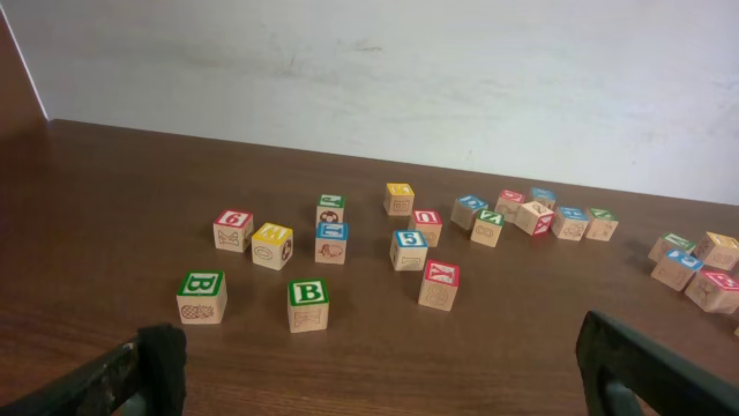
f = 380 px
Operator: From this vantage point, how far off is the block at x=201, y=295 in cm? Use a full sentence.
Robot: The block at x=201, y=295 appears at a camera distance of 28.2 centimetres.
Operator: Can you estimate how wide the blue-lettered cube at x=331, y=232 actually is in cm? Use a full sentence.
Robot: The blue-lettered cube at x=331, y=232 measures 2.9 centimetres across.
Operator: What's the range from the camera to the blue-lettered cube at x=331, y=232 in cm? Use a full sentence.
Robot: The picture puts the blue-lettered cube at x=331, y=232 at a depth of 37.1 centimetres.
